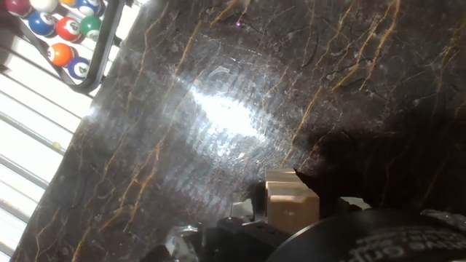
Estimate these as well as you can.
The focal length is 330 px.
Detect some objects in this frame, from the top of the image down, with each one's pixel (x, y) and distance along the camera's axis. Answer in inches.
1. blue billiard ball: [41, 23]; 16.0 in
2. green billiard ball: [89, 27]; 15.9 in
3. red billiard ball: [68, 28]; 15.9 in
4. orange billiard ball: [60, 54]; 16.1 in
5. blue billiard ball: [78, 68]; 16.0 in

